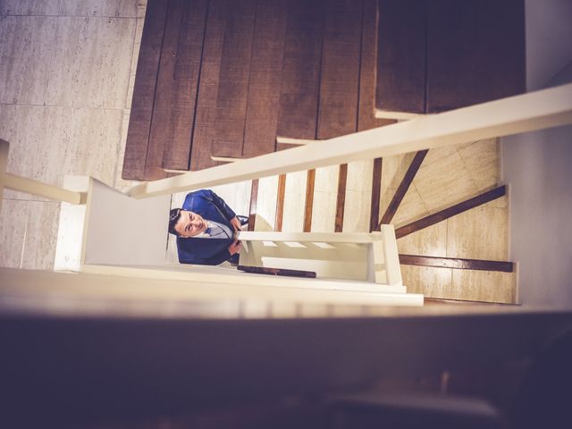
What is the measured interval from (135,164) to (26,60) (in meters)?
3.20

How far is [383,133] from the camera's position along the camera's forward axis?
27.3 inches

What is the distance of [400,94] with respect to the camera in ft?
3.03

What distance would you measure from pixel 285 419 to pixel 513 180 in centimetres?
350

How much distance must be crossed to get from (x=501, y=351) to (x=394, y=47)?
0.83 m

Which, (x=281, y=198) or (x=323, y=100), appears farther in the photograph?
(x=281, y=198)

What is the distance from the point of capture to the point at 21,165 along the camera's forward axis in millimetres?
3506

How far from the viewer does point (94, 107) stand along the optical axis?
140 inches

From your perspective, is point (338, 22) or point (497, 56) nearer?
point (497, 56)

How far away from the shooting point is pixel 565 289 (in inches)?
90.4

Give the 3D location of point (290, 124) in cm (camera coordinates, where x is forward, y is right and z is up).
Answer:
(120, 1, 31)

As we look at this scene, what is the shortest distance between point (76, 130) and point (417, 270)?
141 inches

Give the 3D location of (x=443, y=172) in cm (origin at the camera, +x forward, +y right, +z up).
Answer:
(335, 150, 40)

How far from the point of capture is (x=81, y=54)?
3576 millimetres

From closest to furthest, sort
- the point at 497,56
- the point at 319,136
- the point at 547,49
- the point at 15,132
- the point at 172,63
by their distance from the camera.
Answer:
the point at 497,56
the point at 319,136
the point at 172,63
the point at 547,49
the point at 15,132

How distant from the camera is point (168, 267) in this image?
1.46 m

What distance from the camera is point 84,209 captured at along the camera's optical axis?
1271 millimetres

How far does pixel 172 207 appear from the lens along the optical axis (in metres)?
3.67

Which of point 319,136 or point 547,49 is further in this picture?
point 547,49

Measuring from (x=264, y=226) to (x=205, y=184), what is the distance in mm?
2317

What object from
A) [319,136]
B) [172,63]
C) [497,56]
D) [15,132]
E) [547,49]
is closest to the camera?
[497,56]

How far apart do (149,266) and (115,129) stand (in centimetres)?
264

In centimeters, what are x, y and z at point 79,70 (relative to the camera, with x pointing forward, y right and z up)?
(356, -208, 146)
